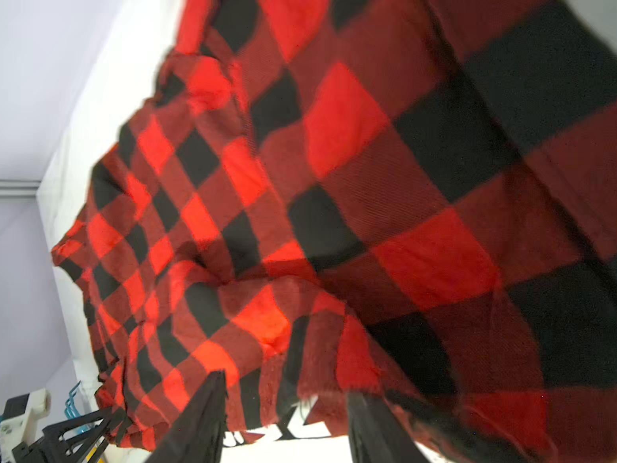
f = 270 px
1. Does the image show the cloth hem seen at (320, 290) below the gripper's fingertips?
No
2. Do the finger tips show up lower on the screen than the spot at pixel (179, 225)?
Yes
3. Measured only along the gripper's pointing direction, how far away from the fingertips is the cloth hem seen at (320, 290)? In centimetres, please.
About 5.8 cm
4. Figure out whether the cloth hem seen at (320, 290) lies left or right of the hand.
Right
